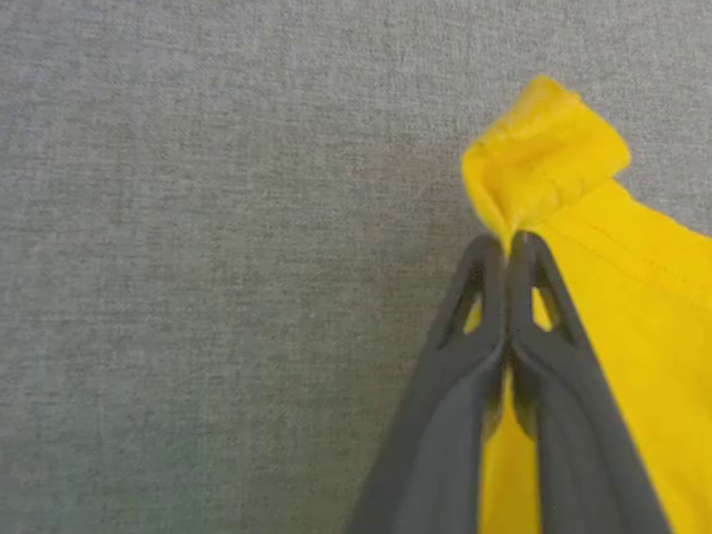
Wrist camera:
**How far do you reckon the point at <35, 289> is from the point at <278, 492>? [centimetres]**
6.4 cm

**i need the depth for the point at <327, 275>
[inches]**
5.6 in

